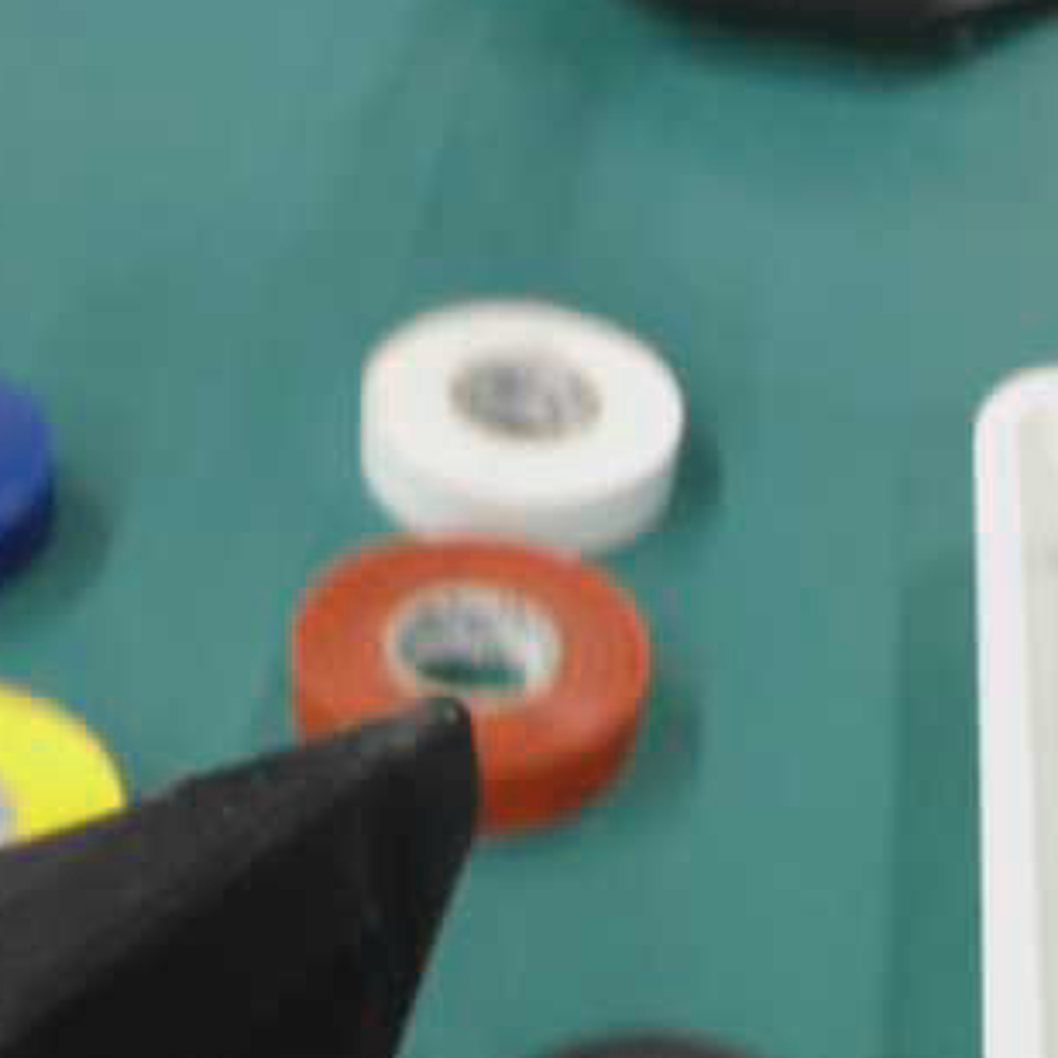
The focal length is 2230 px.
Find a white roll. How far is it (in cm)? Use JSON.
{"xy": [516, 420], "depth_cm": 54.4}
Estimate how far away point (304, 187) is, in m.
0.621
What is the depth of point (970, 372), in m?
0.609
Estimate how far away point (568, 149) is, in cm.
66.3
